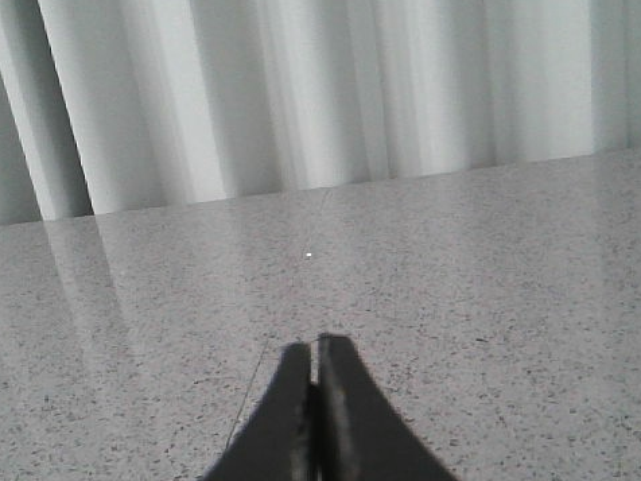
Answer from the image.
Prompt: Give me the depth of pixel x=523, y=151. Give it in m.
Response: Somewhere near 0.707 metres.

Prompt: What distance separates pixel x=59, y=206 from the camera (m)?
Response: Looks like 0.776 metres.

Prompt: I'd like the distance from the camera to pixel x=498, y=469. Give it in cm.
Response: About 27.0 centimetres.

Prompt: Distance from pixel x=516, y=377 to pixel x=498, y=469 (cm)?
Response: Best guess: 6.6 centimetres.

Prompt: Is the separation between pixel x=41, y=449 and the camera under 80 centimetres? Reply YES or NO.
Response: YES

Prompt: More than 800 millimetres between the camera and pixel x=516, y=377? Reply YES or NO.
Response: NO

